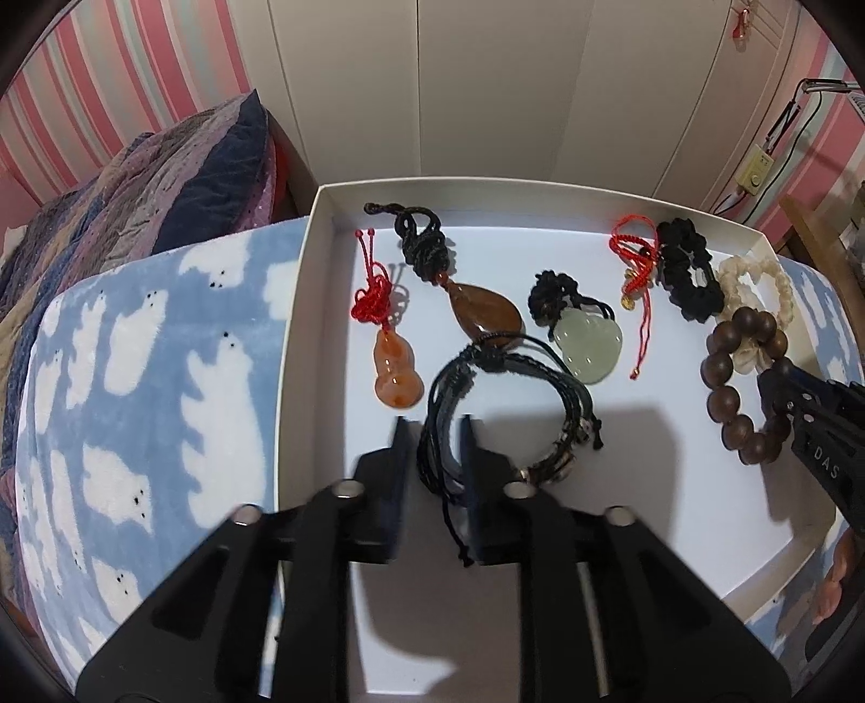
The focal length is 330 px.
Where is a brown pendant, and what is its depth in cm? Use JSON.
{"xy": [481, 311], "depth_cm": 14.3}
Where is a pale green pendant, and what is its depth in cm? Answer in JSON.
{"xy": [590, 340], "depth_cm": 13.9}
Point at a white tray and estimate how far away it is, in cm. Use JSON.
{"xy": [437, 628], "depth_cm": 9.9}
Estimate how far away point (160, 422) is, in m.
0.127
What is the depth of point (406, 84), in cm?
61.7
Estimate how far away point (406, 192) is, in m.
0.152
